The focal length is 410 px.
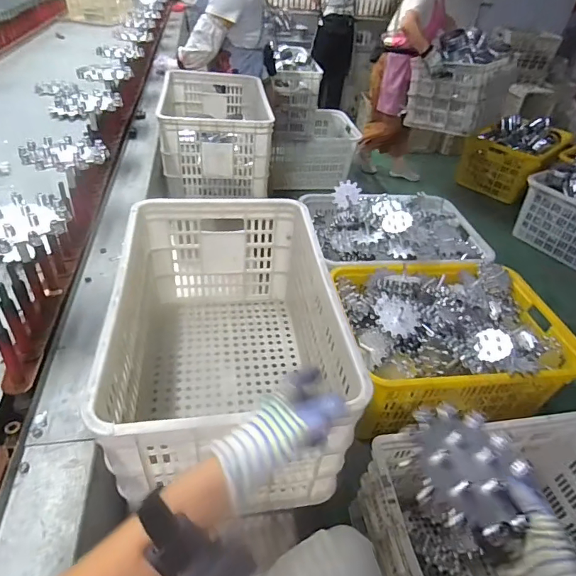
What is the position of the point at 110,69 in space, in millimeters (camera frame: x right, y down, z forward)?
(-500, -616, 1164)

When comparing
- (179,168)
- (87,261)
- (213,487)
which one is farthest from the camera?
(179,168)

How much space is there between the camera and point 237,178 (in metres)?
1.322

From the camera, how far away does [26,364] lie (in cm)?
60.2

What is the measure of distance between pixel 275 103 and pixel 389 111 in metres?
0.755

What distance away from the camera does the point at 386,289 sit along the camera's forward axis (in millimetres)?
1490

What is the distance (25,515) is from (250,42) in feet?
5.927

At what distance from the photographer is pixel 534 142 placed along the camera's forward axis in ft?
8.009

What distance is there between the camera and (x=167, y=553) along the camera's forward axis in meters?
0.310

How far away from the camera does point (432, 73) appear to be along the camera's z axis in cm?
215.3

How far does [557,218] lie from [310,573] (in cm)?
216.3

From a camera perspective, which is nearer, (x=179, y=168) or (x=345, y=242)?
(x=179, y=168)

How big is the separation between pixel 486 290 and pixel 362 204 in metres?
0.644

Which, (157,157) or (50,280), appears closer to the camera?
(50,280)

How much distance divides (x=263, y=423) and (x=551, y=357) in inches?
51.57

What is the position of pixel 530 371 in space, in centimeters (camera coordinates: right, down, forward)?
(72.5, 24.9, 123.7)

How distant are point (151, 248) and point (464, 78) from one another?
74.64 inches

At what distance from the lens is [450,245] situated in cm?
175.6

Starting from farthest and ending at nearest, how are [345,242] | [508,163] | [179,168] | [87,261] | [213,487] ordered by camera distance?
[508,163], [345,242], [179,168], [87,261], [213,487]

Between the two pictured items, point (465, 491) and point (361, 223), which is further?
point (361, 223)

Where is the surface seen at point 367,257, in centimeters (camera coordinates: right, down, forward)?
(31.9, -12.2, 167.0)

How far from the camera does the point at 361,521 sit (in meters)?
1.192

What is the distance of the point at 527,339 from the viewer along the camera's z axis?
1.412m
